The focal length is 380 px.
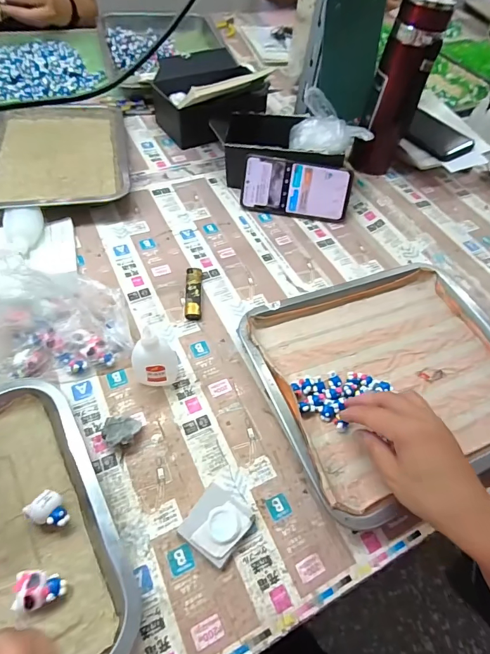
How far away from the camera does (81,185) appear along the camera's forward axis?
0.56 m

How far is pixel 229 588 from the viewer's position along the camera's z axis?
30.7cm

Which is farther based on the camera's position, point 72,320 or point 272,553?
point 72,320

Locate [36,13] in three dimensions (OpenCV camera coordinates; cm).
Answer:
(-39.5, -59.5, 75.8)

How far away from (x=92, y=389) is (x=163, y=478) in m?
0.12

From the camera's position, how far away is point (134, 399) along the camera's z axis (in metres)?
0.40

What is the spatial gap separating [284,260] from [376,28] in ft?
1.22

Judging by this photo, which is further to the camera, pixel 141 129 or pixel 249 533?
pixel 141 129

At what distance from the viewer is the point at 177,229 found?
558mm

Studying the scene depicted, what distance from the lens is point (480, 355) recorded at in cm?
46.5

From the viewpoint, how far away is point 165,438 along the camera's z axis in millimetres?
376

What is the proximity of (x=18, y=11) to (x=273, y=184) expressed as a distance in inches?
24.32

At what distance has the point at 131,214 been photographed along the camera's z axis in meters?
0.57

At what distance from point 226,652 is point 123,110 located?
2.630 ft

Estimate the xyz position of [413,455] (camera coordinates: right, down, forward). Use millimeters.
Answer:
(137, 104, 302)

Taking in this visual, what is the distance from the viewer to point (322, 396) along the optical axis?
0.41 m

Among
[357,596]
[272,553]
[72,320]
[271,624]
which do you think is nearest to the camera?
[271,624]

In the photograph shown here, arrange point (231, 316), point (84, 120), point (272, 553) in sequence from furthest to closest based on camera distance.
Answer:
1. point (84, 120)
2. point (231, 316)
3. point (272, 553)

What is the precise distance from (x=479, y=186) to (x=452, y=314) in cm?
29.0

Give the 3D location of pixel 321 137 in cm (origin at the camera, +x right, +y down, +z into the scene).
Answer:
(10.9, -26.7, 54.9)

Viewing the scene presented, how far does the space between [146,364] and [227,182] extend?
0.36 metres

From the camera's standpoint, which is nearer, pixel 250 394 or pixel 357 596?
pixel 250 394

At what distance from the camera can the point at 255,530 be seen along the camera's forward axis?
1.097ft
